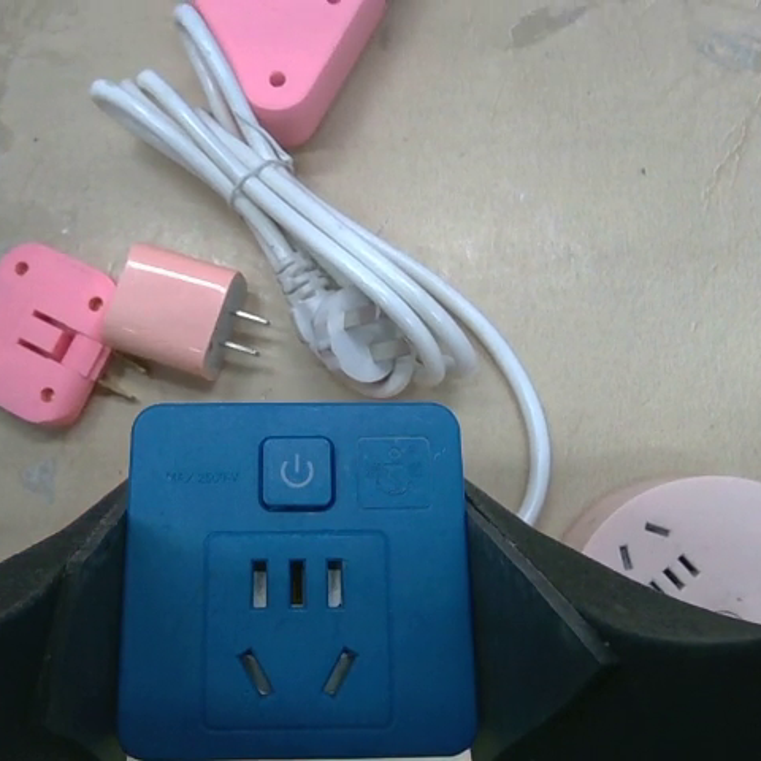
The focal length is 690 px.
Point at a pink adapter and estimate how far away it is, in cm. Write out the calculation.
Pixel: (27, 355)
Endpoints: (4, 407), (76, 262)
Size in the image = sqrt((76 - 4)^2 + (407 - 262)^2) = 162 px
Physical size: about 6.3 cm
Depth = focal length * physical size / size in the image = 690 * 6.3 / 162 = 26.8 cm
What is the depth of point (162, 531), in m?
0.117
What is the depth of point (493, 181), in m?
0.276
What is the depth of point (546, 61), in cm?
28.2
